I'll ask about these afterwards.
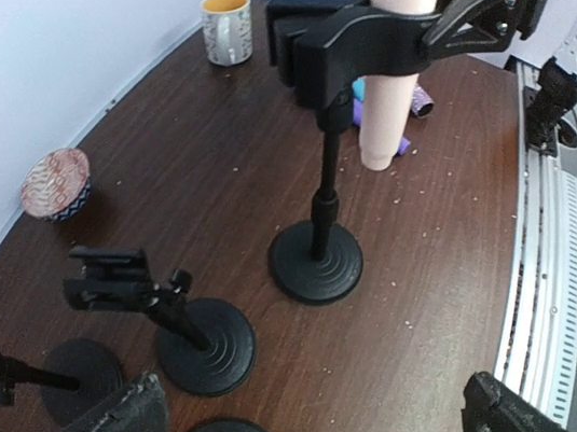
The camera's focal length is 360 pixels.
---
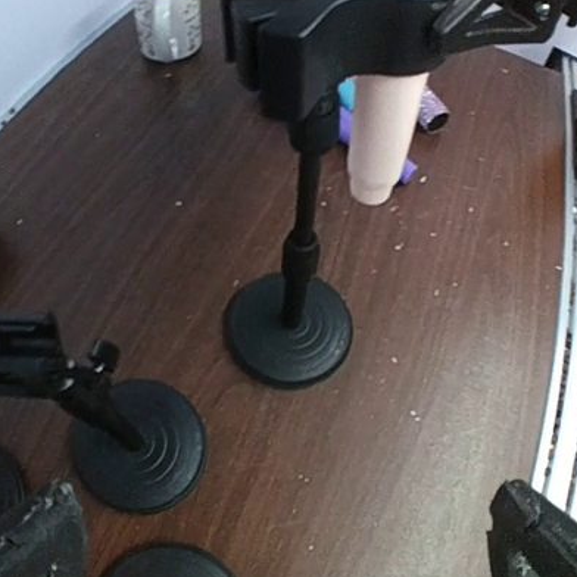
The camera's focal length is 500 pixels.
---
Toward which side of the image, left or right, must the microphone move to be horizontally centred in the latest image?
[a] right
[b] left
[b] left

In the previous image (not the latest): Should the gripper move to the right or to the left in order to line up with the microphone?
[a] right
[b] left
[a] right

